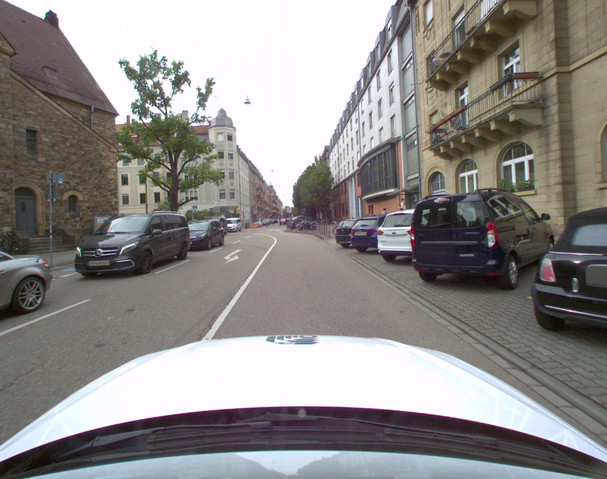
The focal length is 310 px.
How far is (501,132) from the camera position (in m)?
12.6

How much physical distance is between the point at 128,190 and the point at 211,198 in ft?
50.8

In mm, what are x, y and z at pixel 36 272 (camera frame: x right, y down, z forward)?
(-5016, 609, 5665)

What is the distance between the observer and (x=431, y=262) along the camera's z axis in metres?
5.95

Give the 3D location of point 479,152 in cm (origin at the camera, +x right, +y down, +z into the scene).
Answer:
(786, -386, 1421)

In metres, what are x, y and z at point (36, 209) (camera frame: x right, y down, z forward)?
(-15.68, -1.70, 17.41)

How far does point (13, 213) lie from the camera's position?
15.5 meters

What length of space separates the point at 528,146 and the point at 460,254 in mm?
8816

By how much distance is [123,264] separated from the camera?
27.0 ft

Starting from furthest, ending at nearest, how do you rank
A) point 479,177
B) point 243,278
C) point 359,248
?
point 479,177 > point 359,248 > point 243,278

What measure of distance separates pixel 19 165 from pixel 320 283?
1942 centimetres

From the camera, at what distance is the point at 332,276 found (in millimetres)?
8047

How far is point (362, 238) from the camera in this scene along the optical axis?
11962mm

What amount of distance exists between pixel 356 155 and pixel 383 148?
14.9 meters

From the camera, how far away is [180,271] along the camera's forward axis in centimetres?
919

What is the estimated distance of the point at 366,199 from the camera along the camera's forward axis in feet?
123

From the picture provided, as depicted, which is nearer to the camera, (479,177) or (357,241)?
(357,241)

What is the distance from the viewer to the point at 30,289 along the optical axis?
5409 mm

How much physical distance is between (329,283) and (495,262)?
3.19m

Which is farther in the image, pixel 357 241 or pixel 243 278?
pixel 357 241

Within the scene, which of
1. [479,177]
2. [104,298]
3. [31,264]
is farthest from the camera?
[479,177]

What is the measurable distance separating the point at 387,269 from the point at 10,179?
19089 mm

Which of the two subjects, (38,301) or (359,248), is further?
(359,248)
